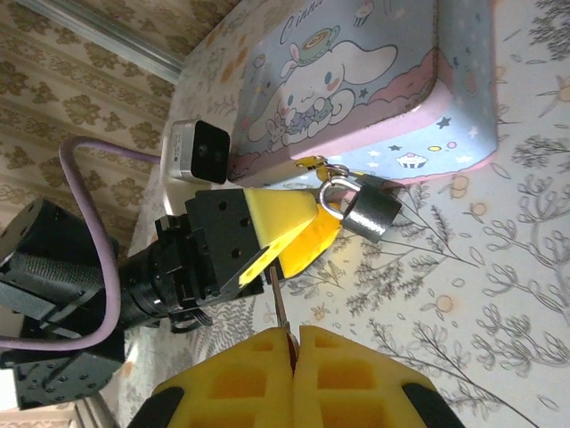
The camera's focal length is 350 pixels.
Input: Report the depth value at point 81,244.
Output: 22.3 centimeters
Input: In this picture, how far from the camera is point 468,276?
Output: 18.3 centimeters
Input: Point 517,232 further away than point 391,214? Yes or no?
Output: No
Input: Depth check: is point 465,299 in front of point 208,311 from the camera's point of view? Yes or no?
Output: Yes
Input: More than 8 centimeters between the camera and the pastel cartoon tin box @ 355,81? Yes or no?
Output: Yes
